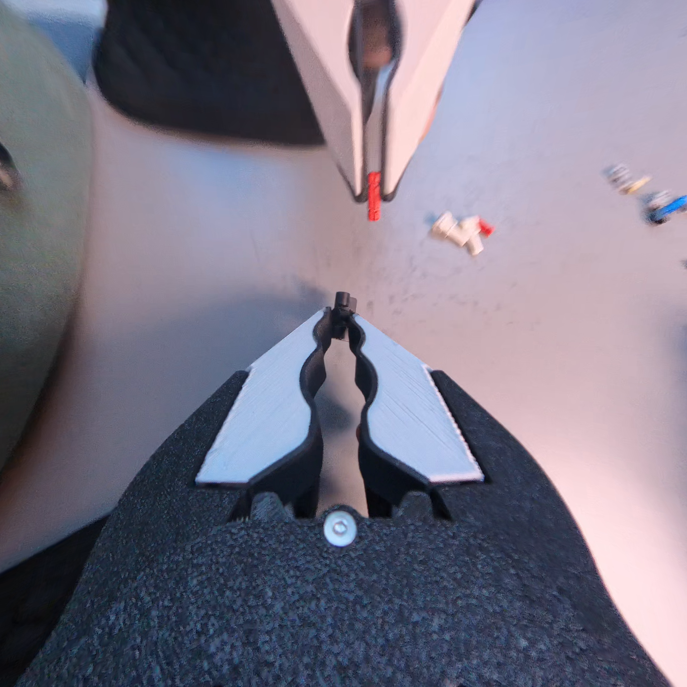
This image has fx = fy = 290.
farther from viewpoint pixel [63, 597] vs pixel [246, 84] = pixel [246, 84]
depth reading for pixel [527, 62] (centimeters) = 22.2
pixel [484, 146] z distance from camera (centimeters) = 20.3
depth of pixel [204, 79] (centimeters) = 18.0
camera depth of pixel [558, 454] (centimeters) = 15.8
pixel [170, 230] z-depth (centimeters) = 17.8
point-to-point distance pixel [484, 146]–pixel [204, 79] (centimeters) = 18.9
